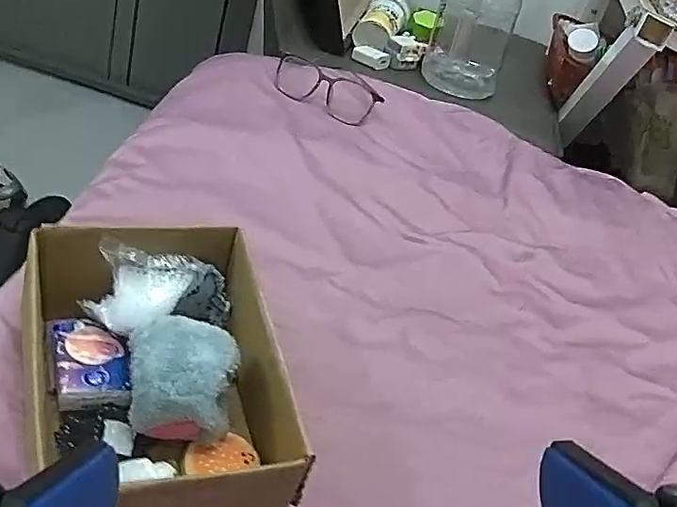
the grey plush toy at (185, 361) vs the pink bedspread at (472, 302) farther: The pink bedspread.
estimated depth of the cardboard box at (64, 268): 49.2 cm.
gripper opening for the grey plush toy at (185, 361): 6.5 cm.
